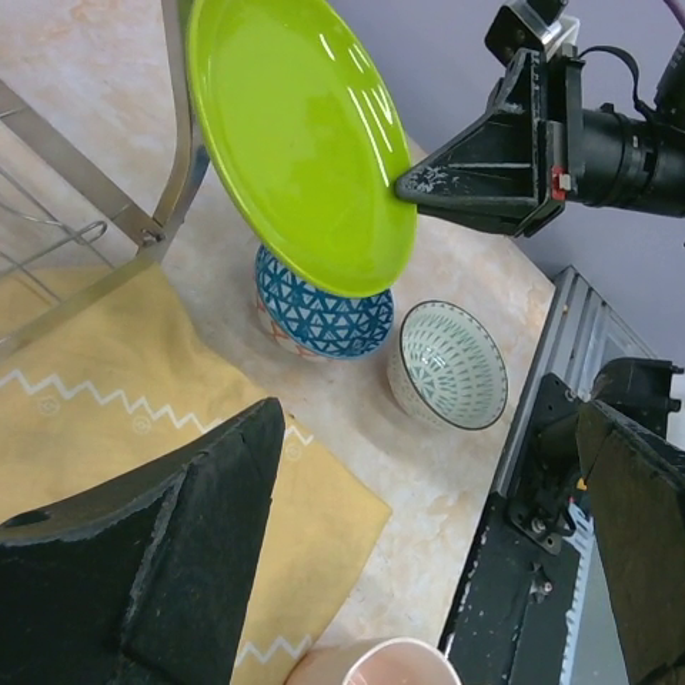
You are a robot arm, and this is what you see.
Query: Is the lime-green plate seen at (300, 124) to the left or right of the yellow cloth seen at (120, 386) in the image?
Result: right
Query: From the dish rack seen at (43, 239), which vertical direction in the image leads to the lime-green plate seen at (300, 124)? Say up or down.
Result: up
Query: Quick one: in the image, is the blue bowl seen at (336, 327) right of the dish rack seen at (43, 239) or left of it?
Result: right
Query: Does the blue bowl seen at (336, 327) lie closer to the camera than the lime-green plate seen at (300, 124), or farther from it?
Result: farther
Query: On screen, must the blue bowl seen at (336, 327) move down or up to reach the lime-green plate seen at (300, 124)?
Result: up
